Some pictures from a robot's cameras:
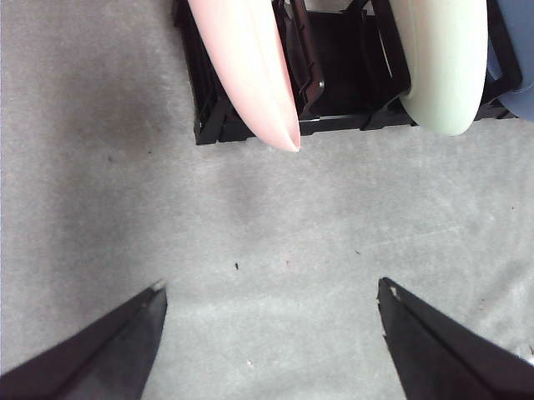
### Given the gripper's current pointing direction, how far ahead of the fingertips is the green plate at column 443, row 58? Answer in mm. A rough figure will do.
about 143 mm

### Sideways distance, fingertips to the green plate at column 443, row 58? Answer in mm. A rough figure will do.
103 mm to the right

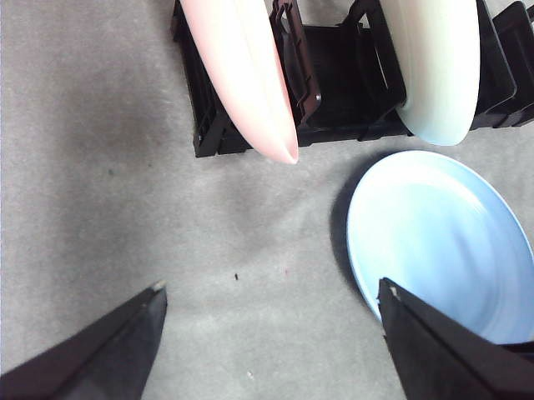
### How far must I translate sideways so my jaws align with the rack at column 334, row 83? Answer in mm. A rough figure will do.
57 mm to the right

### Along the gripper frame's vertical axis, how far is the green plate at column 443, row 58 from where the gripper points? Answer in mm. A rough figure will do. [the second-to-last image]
71 mm up

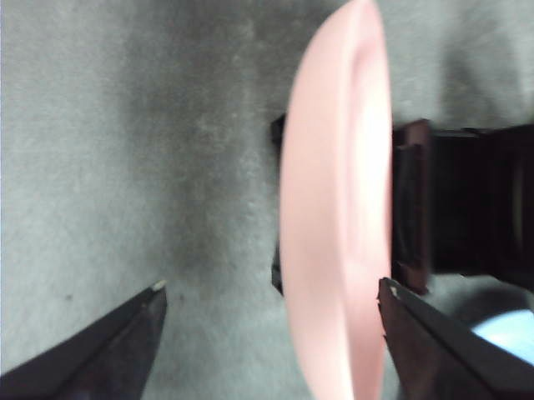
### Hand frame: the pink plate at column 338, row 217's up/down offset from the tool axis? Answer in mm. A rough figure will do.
22 mm up

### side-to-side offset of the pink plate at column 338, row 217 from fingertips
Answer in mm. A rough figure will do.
20 mm to the right

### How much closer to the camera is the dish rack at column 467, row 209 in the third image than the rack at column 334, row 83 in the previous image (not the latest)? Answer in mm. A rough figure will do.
63 mm

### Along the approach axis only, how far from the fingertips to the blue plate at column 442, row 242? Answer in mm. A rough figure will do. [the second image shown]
about 231 mm

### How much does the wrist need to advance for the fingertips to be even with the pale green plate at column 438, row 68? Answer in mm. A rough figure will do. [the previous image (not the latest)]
about 144 mm

